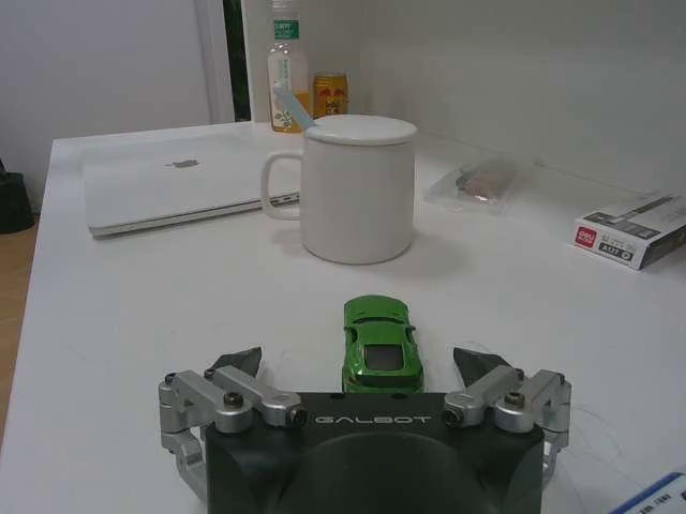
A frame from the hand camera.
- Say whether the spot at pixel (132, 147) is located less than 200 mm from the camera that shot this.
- No.
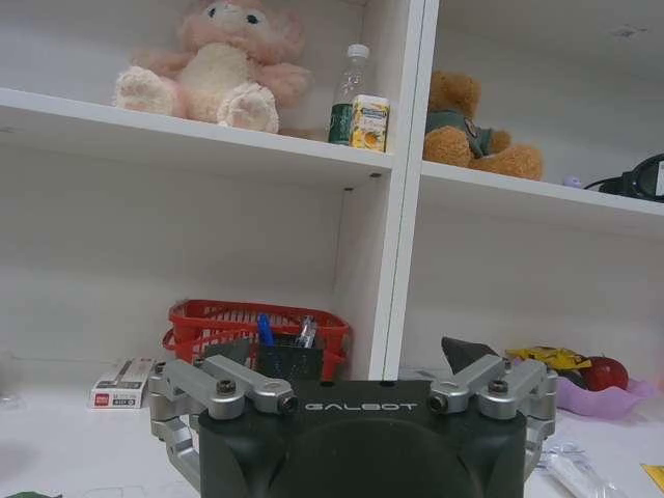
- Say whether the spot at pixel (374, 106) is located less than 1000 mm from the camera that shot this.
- Yes.
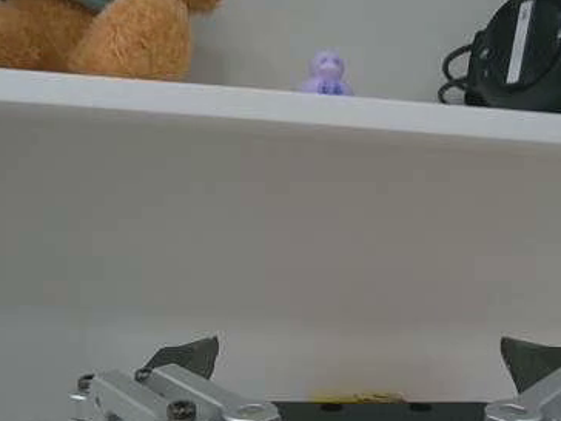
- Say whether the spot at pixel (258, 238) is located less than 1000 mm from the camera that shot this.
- Yes.
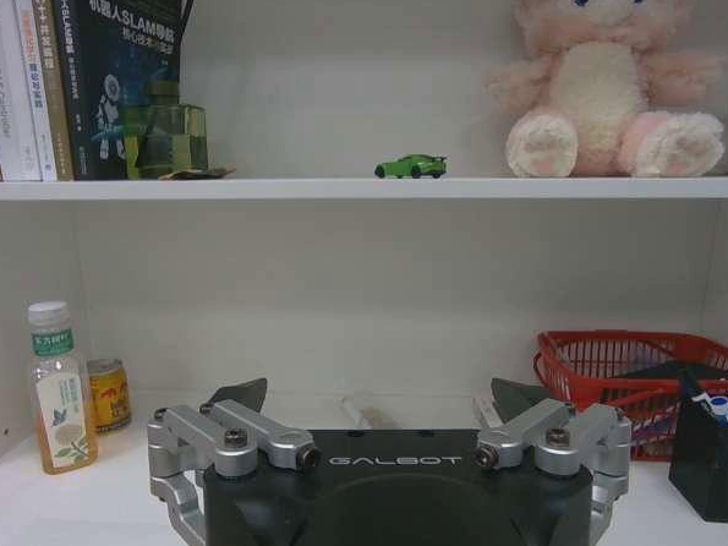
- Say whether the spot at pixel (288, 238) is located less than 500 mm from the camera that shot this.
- No.
